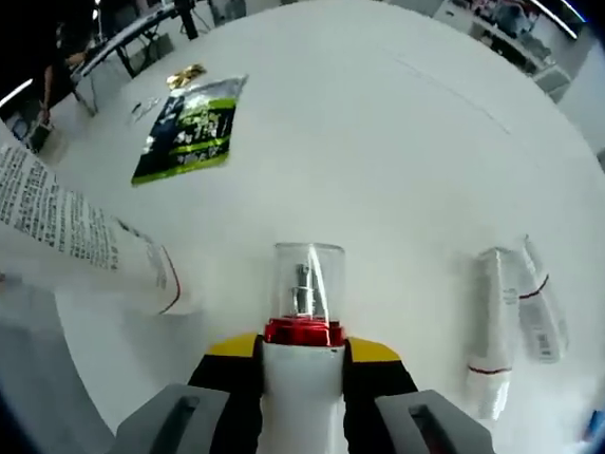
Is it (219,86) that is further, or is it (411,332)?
(219,86)

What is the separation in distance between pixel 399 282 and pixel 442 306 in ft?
0.121

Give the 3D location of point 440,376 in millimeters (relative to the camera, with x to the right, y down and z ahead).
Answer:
(91, 97, 101)

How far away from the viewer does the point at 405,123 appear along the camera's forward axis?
0.598 feet

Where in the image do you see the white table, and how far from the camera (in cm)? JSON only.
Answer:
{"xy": [377, 140], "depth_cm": 17.4}

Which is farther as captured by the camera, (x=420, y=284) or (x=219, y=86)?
(x=219, y=86)

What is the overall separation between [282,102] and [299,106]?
1.9 cm

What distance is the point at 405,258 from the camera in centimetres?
13.5

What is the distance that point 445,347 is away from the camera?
10.8 cm

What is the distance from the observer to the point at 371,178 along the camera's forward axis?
16.0 centimetres

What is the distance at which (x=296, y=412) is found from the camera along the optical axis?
7.3 cm

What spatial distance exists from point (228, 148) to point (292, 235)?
10.2 cm

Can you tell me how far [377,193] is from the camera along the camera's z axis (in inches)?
6.08

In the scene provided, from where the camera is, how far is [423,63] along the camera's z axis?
237 millimetres

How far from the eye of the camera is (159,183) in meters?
0.178

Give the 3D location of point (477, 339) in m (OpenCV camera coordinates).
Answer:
(0.117, 0.074, 0.100)

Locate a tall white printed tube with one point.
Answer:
[71,230]

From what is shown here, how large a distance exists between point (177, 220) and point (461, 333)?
8.98 inches

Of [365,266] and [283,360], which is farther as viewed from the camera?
[365,266]

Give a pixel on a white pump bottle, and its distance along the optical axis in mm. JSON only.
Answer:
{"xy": [306, 394], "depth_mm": 74}
